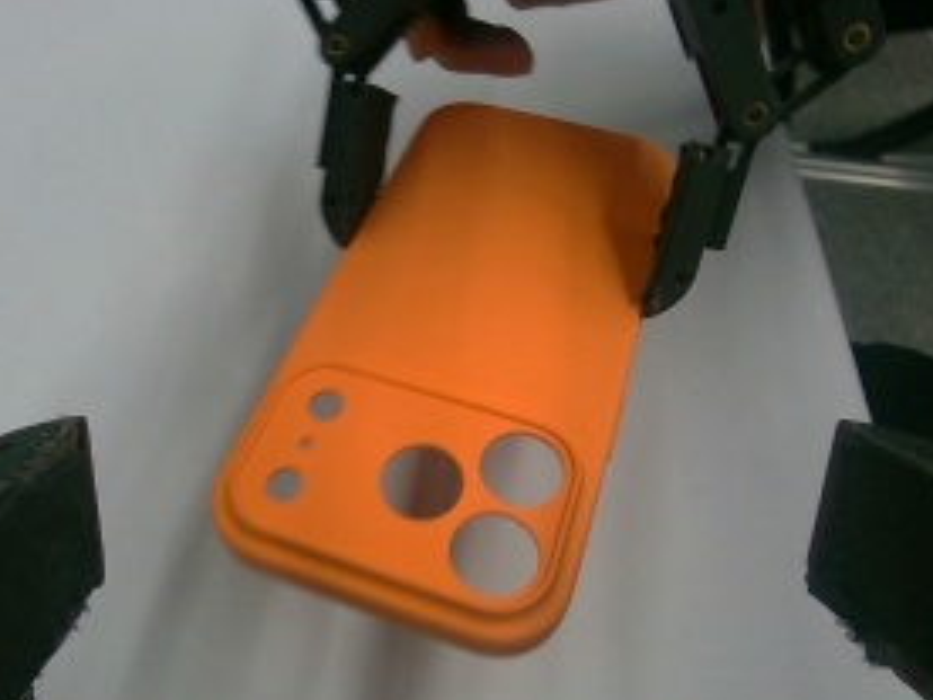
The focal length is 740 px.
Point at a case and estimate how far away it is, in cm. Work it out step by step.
Position in the image: (468, 380)
Endpoints: (313, 313), (621, 415)
Span in the image = √((621 - 313)² + (415 - 313)²) = 324 px
True span ≈ 7.4 cm
Distance = focal length × true span / span in the image = 740 × 7.4 / 324 = 16.9 cm
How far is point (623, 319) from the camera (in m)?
0.174
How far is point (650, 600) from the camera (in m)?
0.216
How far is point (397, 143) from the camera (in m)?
0.325
